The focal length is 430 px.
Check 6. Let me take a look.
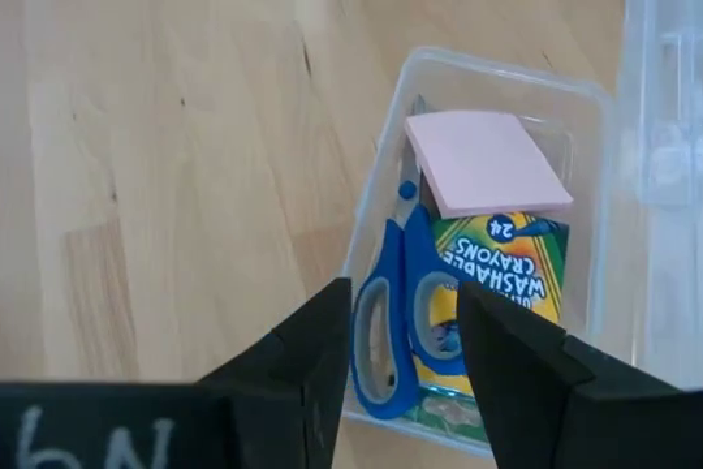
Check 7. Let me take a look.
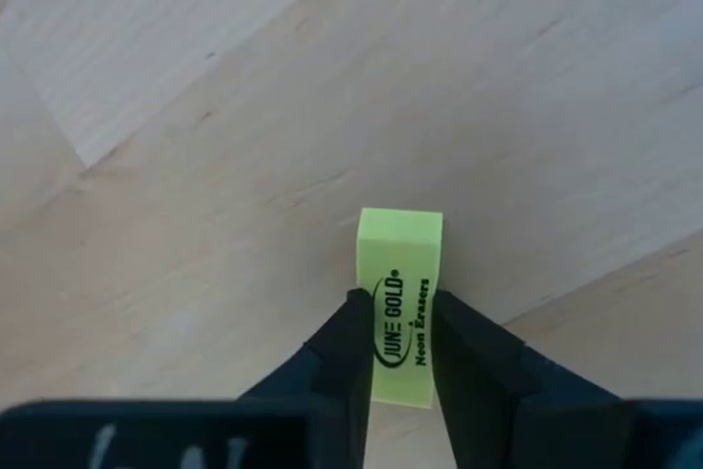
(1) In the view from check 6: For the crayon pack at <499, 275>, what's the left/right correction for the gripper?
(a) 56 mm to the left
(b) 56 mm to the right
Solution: b
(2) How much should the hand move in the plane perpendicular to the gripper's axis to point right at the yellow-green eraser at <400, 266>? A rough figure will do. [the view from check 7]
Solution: 2 mm to the left and 13 mm up.
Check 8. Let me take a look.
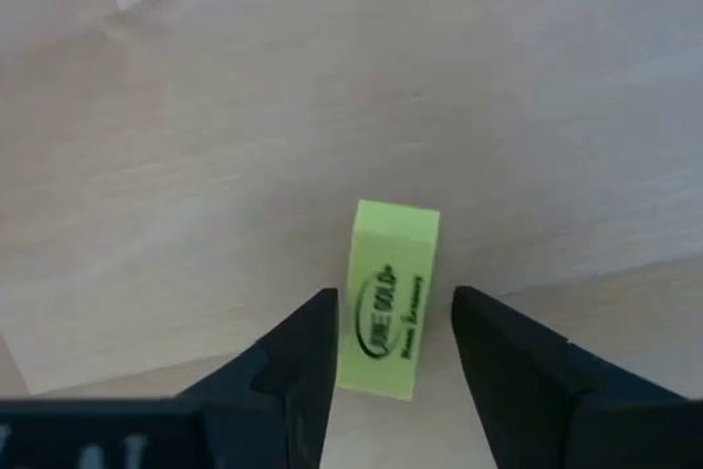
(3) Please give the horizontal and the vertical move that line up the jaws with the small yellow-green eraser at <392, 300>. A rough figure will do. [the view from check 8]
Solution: 4 mm to the left and 5 mm up.
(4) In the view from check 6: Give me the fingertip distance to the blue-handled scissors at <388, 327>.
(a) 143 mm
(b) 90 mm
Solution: b
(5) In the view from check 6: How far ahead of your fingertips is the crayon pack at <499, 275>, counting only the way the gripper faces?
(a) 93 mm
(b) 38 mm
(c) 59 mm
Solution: a
